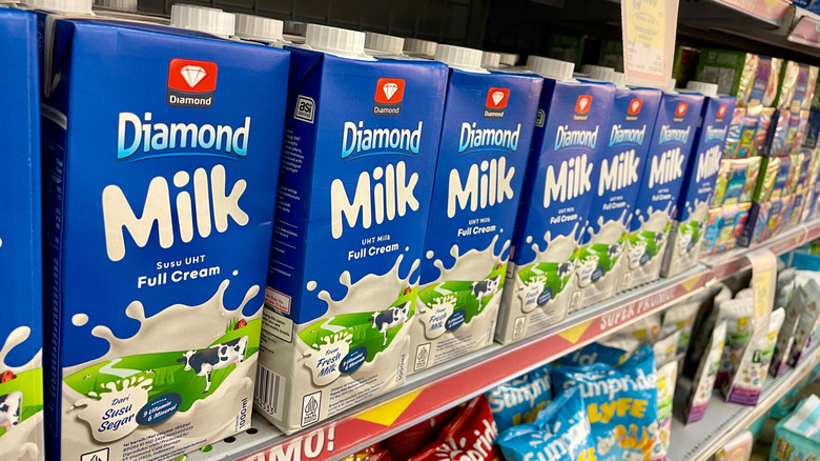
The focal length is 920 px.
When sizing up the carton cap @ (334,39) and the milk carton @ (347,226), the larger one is the milk carton.
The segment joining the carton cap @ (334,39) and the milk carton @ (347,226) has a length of 9.5 centimeters.
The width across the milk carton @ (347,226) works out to 7.7 centimeters.
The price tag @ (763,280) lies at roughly 104.5 centimeters from the camera.
